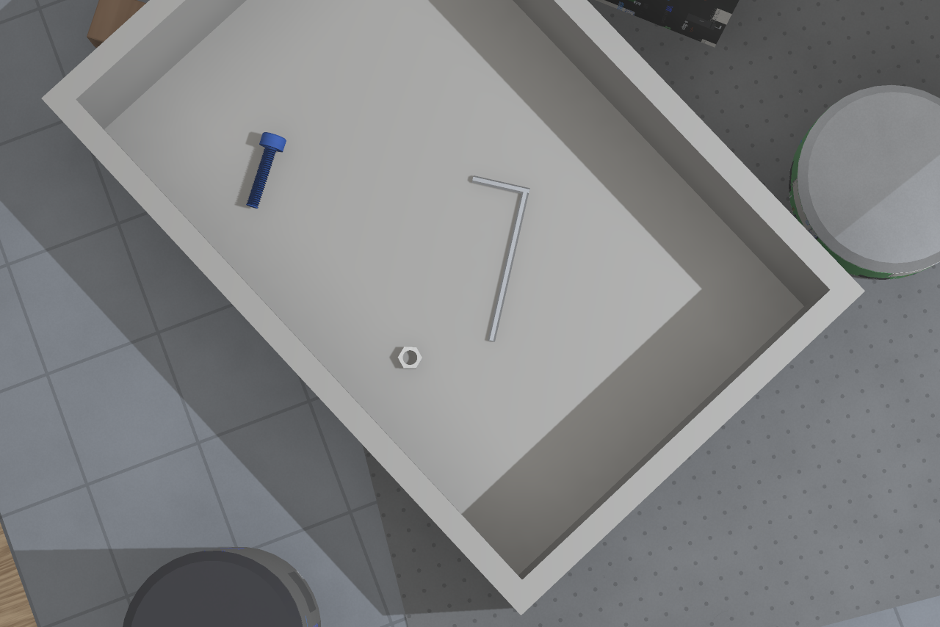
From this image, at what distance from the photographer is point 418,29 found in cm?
100.0

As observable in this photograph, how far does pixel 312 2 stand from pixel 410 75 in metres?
0.057

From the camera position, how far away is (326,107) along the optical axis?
99.7cm

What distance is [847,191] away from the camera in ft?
3.152

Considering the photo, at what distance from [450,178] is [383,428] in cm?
11.9

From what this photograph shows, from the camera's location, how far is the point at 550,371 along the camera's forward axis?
38.80 inches

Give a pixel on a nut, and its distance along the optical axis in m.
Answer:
(405,351), 0.981 m

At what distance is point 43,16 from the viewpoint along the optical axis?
1.005m

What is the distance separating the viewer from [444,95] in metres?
0.997

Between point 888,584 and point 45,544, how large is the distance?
0.383 metres

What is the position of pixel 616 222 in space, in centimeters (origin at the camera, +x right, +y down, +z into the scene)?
(6.7, -4.2, 99.2)

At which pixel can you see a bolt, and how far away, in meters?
(265, 165), 0.986 meters

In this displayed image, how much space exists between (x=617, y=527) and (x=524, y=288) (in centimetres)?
11.7

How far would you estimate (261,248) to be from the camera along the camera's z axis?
99.1 cm

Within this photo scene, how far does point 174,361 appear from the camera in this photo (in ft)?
3.248

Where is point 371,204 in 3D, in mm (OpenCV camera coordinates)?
(-45, -50, 993)
